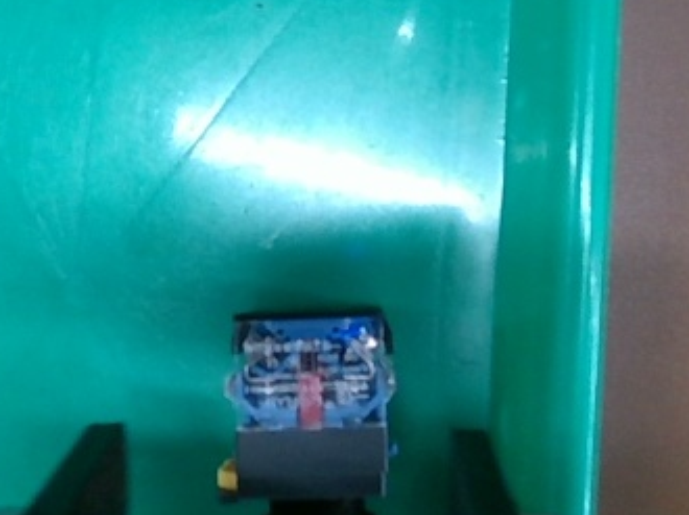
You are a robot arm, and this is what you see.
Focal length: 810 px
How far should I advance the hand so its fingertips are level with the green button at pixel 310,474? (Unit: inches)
About 0.4 in
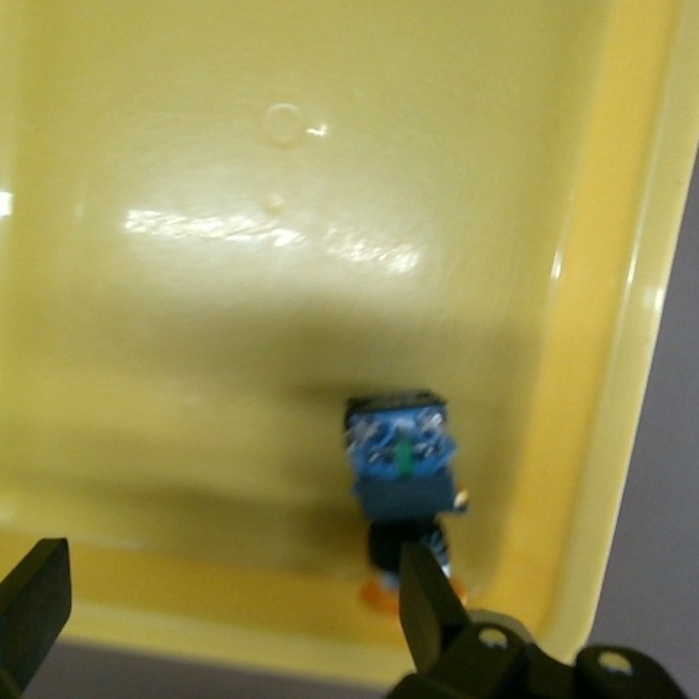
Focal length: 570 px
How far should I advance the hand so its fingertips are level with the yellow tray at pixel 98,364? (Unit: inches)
About 2.7 in
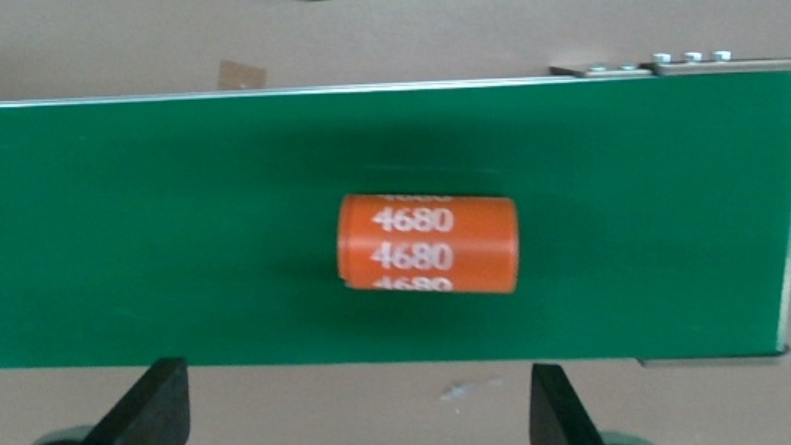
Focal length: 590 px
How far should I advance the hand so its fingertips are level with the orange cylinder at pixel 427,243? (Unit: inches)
About 4.1 in
